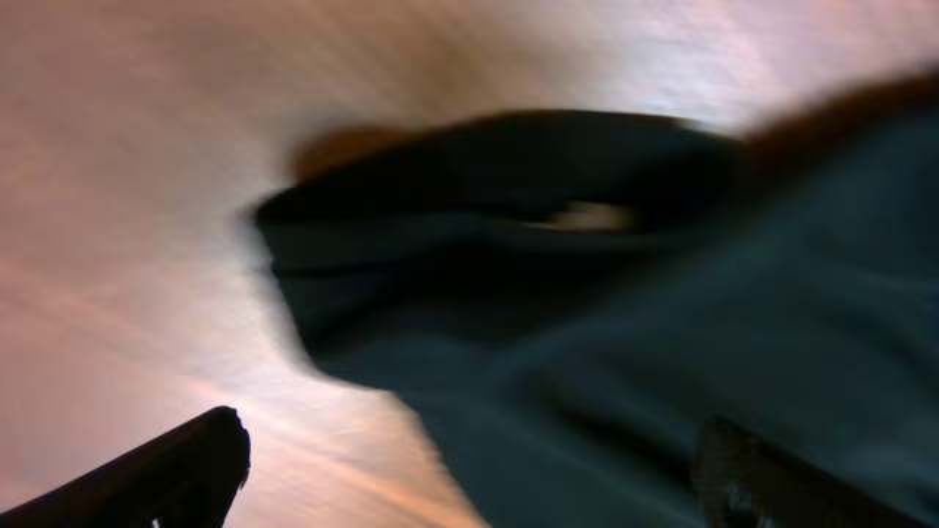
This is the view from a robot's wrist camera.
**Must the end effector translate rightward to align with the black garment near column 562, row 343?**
Yep.

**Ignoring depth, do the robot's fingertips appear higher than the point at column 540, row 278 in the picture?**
Nope.

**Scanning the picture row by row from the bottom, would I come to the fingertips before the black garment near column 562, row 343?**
Yep.

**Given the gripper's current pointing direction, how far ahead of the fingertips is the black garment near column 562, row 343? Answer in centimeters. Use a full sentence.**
Along the gripper's pointing direction, the black garment near column 562, row 343 lies ahead of the fingertips by 7.0 centimeters.

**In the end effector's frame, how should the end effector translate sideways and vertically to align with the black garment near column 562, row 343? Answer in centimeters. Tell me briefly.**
Go 3.4 centimeters right and 2.8 centimeters down.

